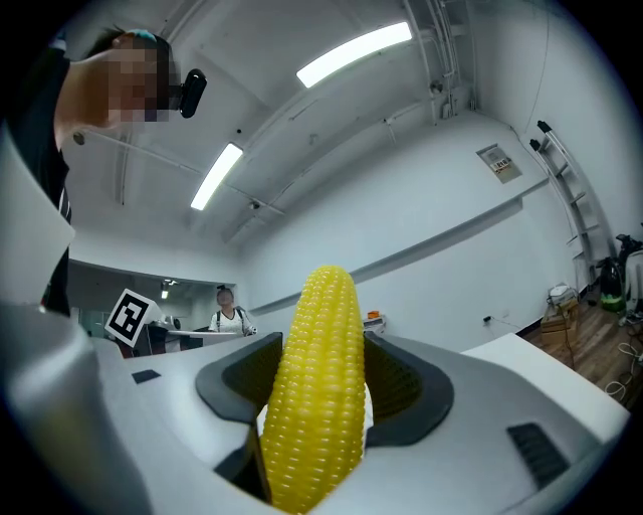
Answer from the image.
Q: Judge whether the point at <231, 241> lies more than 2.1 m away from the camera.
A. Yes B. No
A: A
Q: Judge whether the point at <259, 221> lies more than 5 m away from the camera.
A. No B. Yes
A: A
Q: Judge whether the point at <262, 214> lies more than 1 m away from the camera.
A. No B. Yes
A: B
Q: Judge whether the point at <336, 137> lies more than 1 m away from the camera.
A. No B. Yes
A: B
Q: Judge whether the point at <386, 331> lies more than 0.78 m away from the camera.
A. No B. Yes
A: B
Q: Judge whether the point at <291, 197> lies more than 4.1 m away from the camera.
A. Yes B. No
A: B
